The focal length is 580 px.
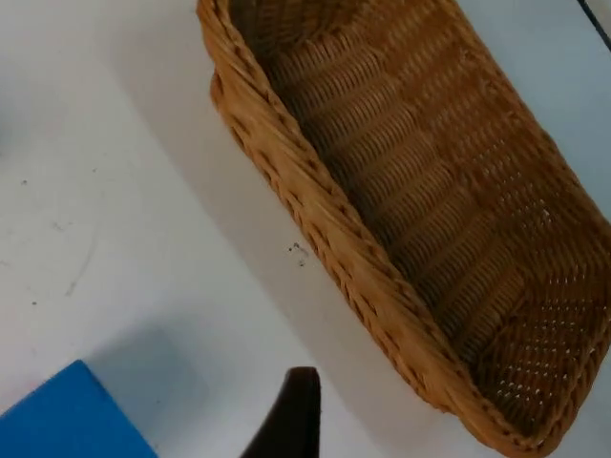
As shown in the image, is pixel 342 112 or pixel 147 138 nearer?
pixel 147 138

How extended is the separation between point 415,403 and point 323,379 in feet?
0.21

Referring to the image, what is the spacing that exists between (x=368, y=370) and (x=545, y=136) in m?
0.20

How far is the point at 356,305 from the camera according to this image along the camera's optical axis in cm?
33.2

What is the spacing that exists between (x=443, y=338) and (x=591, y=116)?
41.1 centimetres

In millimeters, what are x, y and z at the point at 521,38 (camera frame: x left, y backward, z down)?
(-207, -576, -196)

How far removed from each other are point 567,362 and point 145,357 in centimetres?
23.6

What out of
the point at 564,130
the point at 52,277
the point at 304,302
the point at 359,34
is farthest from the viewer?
the point at 564,130

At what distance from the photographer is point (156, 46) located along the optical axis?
0.34 metres

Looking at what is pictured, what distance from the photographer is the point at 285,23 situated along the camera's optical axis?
1.211 ft

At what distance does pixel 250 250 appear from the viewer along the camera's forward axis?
32.6 centimetres

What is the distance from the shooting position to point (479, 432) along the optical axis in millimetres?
290

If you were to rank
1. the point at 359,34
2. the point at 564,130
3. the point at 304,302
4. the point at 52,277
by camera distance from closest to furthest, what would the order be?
the point at 52,277 < the point at 304,302 < the point at 359,34 < the point at 564,130

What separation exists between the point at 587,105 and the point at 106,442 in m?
0.56

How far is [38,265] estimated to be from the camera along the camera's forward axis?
0.866 feet

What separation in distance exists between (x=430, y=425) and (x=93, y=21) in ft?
0.98

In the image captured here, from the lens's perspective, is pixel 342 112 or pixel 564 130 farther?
pixel 564 130

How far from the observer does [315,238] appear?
0.32m

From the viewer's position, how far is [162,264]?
29.5 centimetres

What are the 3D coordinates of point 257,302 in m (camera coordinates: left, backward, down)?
(0.028, -0.316, 0.034)

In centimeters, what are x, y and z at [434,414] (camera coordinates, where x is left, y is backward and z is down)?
(-7.5, -35.3, 10.5)

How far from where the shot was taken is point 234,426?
28.4 cm

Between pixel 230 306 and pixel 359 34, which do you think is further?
pixel 359 34
